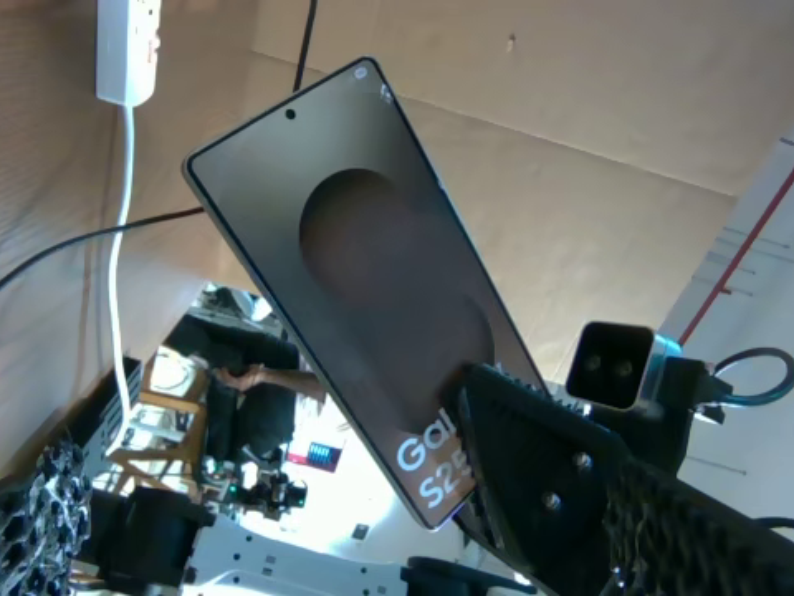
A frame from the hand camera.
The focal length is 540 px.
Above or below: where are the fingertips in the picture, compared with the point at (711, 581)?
Above.
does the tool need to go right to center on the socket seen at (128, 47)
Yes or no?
No.
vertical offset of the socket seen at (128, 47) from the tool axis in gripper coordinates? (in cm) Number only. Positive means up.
6.6
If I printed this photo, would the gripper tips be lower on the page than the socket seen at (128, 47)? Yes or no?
Yes.
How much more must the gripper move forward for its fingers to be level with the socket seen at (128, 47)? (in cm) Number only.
37.0
